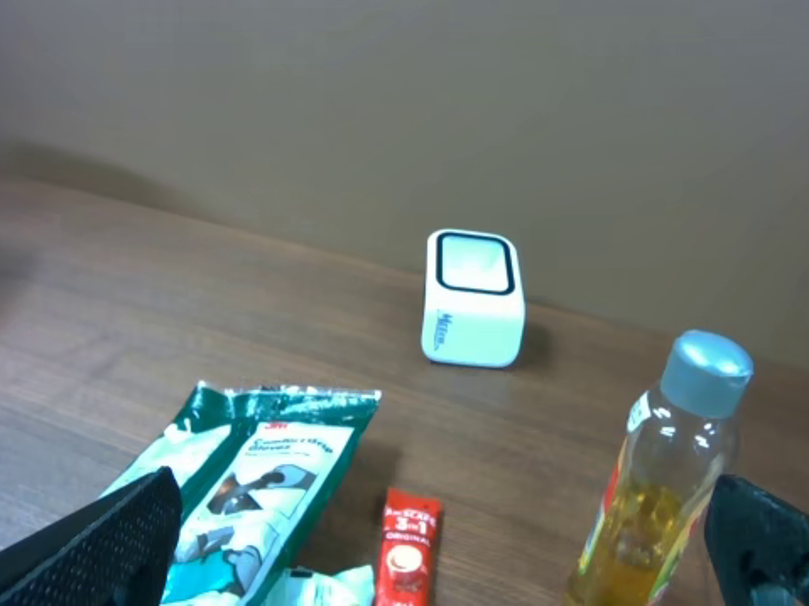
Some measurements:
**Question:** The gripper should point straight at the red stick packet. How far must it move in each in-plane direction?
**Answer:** Just 2.1cm left and 17.2cm down.

